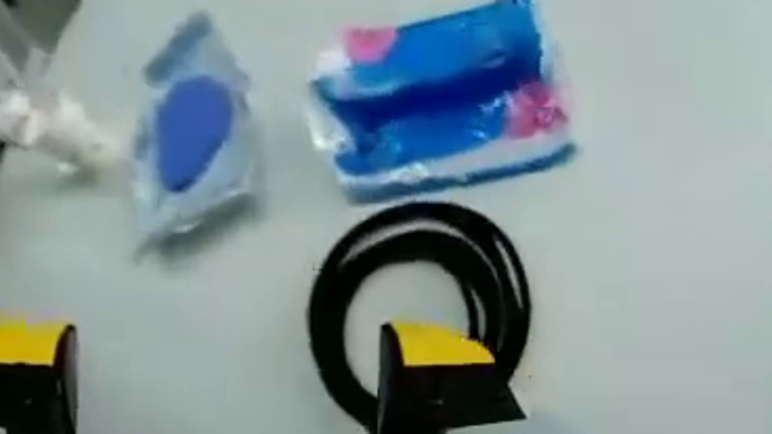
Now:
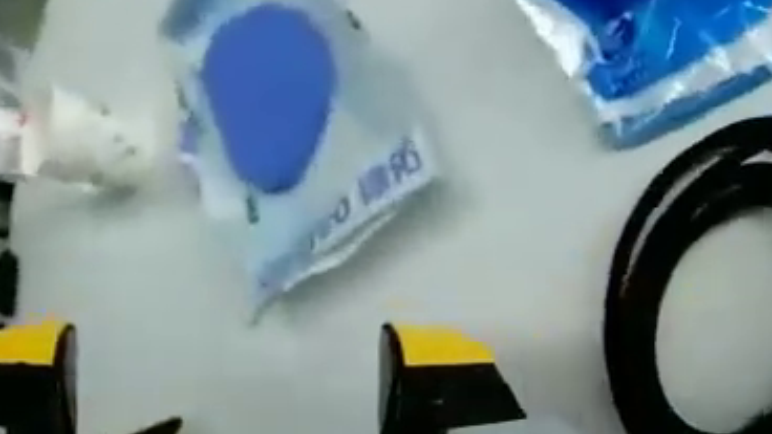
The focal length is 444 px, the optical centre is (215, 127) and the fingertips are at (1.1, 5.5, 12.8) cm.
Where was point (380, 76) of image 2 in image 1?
[244, 136]
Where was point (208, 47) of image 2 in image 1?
[167, 93]
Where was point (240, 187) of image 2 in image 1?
[158, 186]
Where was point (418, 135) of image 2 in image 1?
[249, 171]
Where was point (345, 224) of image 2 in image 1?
[197, 209]
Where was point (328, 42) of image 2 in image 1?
[232, 108]
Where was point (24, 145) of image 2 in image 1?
[28, 124]
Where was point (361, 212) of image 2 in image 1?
[207, 204]
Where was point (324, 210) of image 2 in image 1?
[192, 203]
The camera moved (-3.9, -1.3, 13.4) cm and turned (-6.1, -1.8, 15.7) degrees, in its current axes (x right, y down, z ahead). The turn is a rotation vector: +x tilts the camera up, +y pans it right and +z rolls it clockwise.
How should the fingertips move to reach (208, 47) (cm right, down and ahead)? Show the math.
In image 1: (167, 93)
Lens distortion: small
Without the rotation = (167, 93) rotated by (6.1, 1.8, -15.7) degrees = (166, 58)
Disparity in x = 166 - 208 = -42 px
Pixels from centre = 166 - 215 = -49 px
Depth = (focal length · move right - pixels from centre · move ahead) / disparity = (444 · (-3.9) - (-49) · 13.4) / (-42) = (-1731.6 - (-656.6)) / (-42) = -1075 / (-42) = 25.6 cm
Right of the camera = (x - centre x) · depth / focal length = (208 - 215) · 25.6 / 444 = -0.4 cm
Down from the camera = (y - centre y) · depth / focal length = (47 - 127) · 25.6 / 444 = -4.6 cm
Offset = (right, down, depth) - fingertips = (-0.4, -4.6, 25.6) - (1.1, 5.5, 12.8) = (-1.5, -10.1, 12.8) cm
Between the fingers? no
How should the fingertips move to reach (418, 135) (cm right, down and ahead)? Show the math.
In image 1: (249, 171)
Lens distortion: too large to triangulate
Depth by eye ≈ 14.2 cm
Right of the camera ≈ 7.0 cm
Down from the camera ≈ 0.3 cm
Offset = (right, down, depth) - fingertips = (7.0, 0.3, 14.2) - (1.1, 5.5, 12.8) = (5.9, -5.2, 1.4) cm
Between the fingers? no
